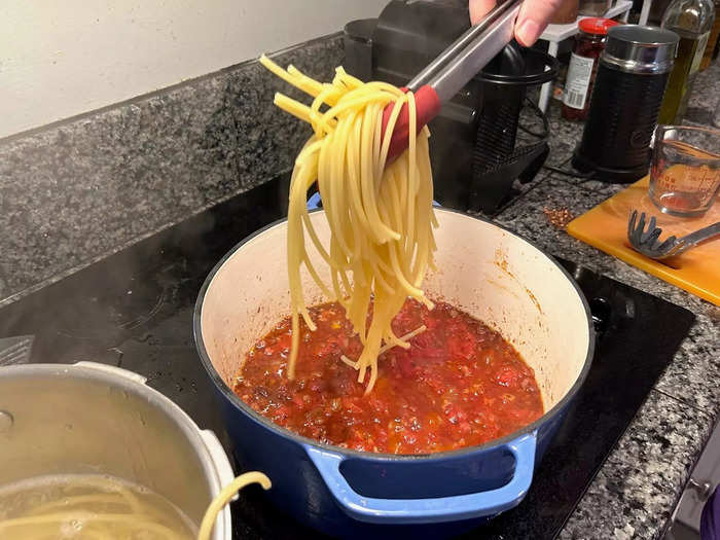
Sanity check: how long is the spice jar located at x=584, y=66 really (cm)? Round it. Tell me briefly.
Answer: It's about 14 cm long.
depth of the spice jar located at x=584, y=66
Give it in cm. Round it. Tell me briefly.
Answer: 118 cm from the camera.
